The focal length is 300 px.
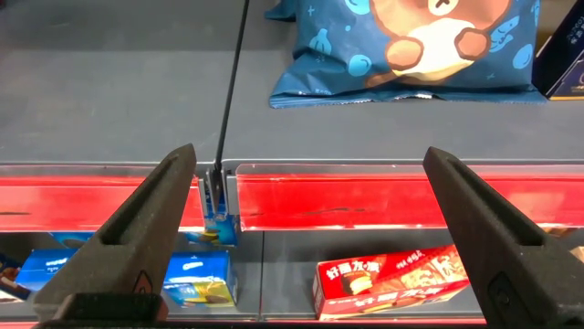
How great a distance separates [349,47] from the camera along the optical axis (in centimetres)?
19.6

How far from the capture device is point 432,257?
0.47 meters

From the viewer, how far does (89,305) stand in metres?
0.06

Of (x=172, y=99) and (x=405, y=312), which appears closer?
(x=172, y=99)

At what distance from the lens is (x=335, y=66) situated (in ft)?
0.68

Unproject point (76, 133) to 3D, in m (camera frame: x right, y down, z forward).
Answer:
(-0.151, -0.021, 0.209)

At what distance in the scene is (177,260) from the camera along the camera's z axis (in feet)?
1.47

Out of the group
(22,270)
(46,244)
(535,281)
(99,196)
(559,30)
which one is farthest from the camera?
(46,244)

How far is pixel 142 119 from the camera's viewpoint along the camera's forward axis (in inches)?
8.62

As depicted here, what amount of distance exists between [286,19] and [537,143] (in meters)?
0.25

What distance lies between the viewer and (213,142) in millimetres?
203

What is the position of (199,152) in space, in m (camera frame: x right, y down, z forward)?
(-0.060, -0.008, 0.196)

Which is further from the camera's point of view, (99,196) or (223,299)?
(223,299)

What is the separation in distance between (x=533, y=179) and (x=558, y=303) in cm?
16.8

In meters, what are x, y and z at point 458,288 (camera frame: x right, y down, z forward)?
(0.272, 0.202, 0.480)

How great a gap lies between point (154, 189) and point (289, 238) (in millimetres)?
541

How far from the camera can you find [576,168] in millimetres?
191

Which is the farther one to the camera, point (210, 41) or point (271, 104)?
point (210, 41)

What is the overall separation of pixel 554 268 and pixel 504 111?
19.9 cm

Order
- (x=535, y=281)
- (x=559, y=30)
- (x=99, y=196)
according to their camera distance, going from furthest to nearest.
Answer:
(x=559, y=30) → (x=99, y=196) → (x=535, y=281)

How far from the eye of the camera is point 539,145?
0.666ft

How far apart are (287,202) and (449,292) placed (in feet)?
1.45

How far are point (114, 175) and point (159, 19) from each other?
209 mm
